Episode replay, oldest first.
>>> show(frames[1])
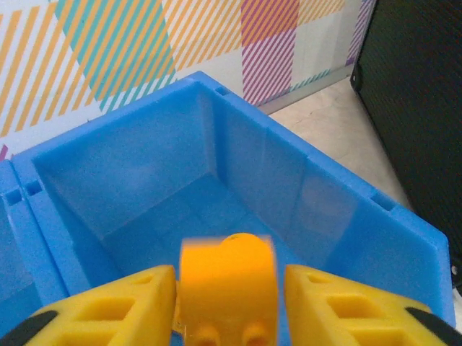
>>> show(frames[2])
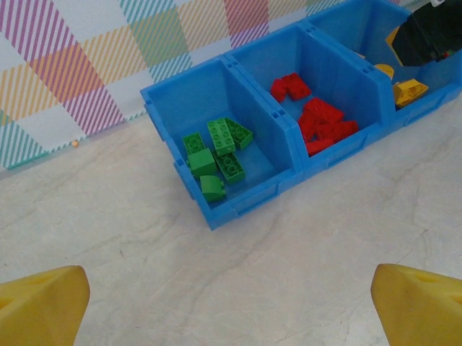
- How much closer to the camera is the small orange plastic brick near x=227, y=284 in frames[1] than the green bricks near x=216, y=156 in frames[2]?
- 39.2 centimeters
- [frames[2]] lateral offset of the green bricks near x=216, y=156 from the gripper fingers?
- left 1.8 centimeters
